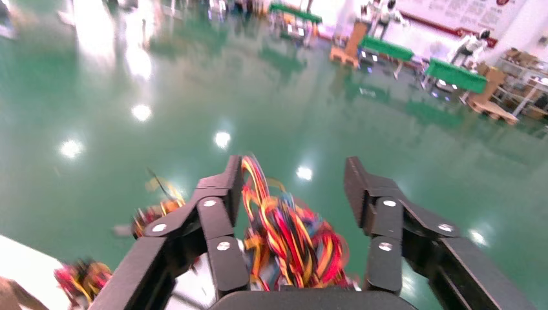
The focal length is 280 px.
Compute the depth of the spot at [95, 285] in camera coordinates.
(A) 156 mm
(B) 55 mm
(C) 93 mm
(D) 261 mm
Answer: (D)
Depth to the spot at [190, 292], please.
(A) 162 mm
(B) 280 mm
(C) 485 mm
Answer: (B)
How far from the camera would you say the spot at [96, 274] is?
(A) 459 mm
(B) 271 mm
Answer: (B)
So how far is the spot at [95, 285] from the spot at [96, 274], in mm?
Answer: 13 mm.
